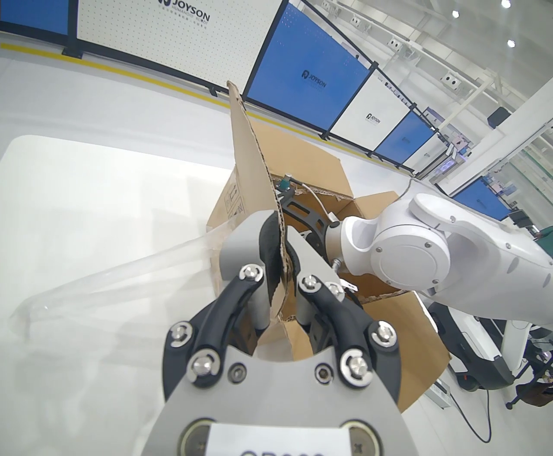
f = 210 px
Q: What depth would a depth sensor at the camera report for the surface at [127, 397]?
A: 0.23m or so.
Q: Find the depth of the surface at [484, 93].
A: Around 5.42m.
Q: Which object lies further away from the lens, the surface at [401, 155] or the surface at [475, 84]?
A: The surface at [475, 84] is more distant.
Q: The surface at [209, 54] is how far from the camera?
A: 1.86m or so.
Q: Of the surface at [430, 56] and the surface at [191, 59], is the latter farther from the camera? Return a boolean.
A: false
Q: Please estimate how far the surface at [430, 56] lies from the surface at [127, 397].
A: approx 8.23m
Q: What's the distance between the surface at [209, 54] and the surface at [401, 155]?
A: Straight line: 4.30m.
